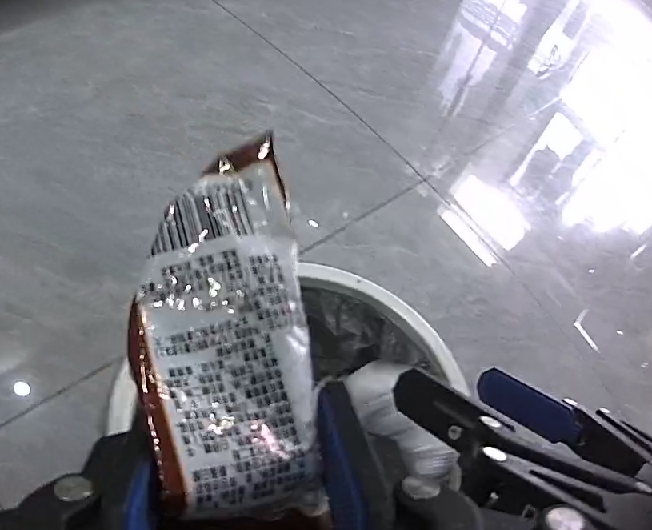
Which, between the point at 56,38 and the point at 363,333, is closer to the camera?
the point at 363,333

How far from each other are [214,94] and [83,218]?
0.346 metres

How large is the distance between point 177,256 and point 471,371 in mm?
628

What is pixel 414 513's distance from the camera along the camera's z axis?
0.075m

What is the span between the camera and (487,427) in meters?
0.150

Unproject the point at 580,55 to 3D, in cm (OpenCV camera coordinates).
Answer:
(92.9, -72.3, 146.3)

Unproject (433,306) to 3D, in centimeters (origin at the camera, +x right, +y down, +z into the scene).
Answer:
(15.7, 5.9, 70.4)

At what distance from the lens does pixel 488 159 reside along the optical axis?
3.072 ft

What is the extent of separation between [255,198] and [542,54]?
5.090ft

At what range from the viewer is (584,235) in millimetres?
907

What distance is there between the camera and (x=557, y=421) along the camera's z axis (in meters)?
0.201

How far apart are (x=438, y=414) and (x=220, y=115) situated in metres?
0.733

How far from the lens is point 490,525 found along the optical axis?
75mm

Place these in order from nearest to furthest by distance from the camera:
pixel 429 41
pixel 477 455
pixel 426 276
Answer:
pixel 477 455 < pixel 426 276 < pixel 429 41

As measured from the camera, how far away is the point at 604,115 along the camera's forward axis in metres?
1.250

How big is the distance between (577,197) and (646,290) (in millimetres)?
251

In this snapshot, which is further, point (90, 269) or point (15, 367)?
point (90, 269)

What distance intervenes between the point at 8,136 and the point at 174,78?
0.320m

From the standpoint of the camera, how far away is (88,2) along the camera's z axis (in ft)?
2.958

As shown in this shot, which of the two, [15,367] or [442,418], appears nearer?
[442,418]

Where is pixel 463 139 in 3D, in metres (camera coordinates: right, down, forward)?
(0.283, -0.249, 0.945)

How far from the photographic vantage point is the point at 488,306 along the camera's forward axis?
0.734m

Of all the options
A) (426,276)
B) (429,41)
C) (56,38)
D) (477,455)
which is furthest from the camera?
(429,41)
